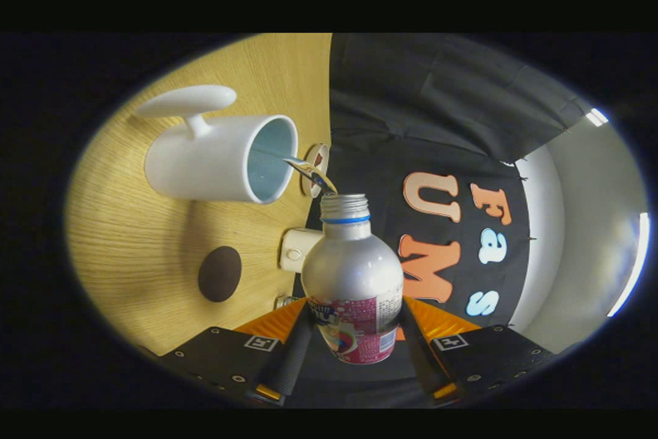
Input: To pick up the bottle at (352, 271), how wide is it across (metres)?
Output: 0.060 m
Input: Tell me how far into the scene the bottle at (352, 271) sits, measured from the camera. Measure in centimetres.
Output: 10.1 cm
